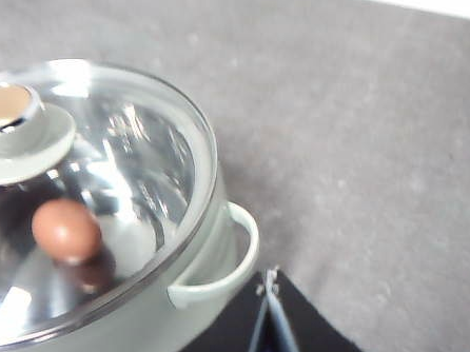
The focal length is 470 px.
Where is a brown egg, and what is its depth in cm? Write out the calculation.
Position in the image: (66, 232)
Edge pixels: (41, 205), (92, 256)
Size in pixels = sqrt((92 - 41)^2 + (256 - 205)^2) = 72 px
True size ≈ 5.3 cm
Depth = focal length * true size / size in pixels = 470 * 5.3 / 72 = 34.6 cm
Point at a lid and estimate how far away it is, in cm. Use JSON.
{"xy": [104, 137], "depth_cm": 39.7}
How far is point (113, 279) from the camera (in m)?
0.396
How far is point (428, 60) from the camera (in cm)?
61.3
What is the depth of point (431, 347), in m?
0.369
